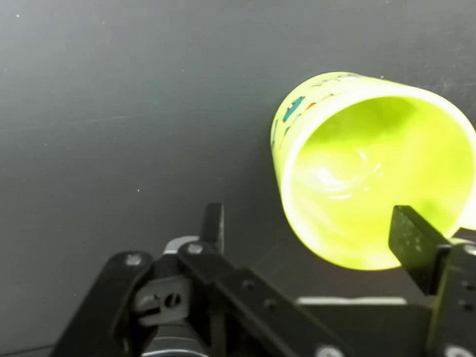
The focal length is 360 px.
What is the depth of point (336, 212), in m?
0.221
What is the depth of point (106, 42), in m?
0.227
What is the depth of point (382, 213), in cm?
20.9
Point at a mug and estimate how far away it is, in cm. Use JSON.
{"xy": [376, 145], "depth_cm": 23.7}
